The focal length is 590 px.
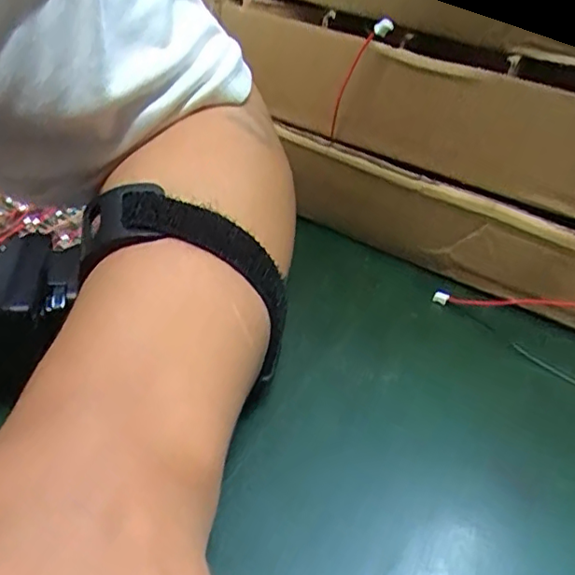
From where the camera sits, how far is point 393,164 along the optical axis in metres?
0.304

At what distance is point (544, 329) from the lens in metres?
0.308

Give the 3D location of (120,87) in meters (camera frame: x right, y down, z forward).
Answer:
(-0.065, -0.078, 0.228)

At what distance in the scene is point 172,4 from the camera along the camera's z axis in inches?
9.46

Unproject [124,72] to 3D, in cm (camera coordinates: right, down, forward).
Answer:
(-6.3, -8.3, 22.8)

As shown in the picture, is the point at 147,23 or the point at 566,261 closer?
the point at 147,23

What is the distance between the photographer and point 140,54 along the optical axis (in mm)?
232

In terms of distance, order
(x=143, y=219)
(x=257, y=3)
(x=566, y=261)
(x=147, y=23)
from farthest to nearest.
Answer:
(x=257, y=3), (x=566, y=261), (x=147, y=23), (x=143, y=219)

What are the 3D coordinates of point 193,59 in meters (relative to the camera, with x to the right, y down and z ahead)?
(-0.039, -0.095, 0.245)

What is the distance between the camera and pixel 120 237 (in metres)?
0.203

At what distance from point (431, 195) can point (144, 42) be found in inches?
6.14

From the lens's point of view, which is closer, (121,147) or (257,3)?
(121,147)

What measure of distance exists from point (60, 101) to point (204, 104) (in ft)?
0.196

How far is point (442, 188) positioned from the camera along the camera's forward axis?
0.964 ft

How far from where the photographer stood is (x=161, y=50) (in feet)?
0.774

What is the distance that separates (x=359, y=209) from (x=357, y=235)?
1.8 cm

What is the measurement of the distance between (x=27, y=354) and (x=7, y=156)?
10.0cm

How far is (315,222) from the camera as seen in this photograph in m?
0.350

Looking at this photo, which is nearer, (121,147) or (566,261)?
(121,147)

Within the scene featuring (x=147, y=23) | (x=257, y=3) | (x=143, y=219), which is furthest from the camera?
(x=257, y=3)

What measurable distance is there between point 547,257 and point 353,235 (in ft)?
0.357

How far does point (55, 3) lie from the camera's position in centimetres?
20.9
